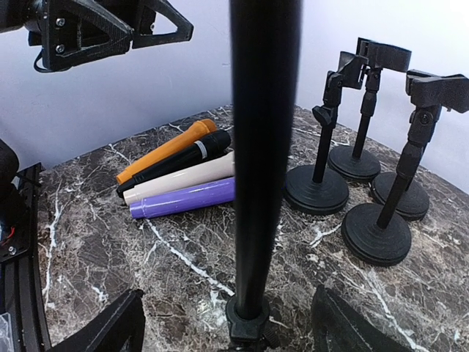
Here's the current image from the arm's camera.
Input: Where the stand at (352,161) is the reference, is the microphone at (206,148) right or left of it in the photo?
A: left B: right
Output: A
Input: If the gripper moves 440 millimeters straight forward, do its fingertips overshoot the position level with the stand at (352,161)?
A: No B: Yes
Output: B
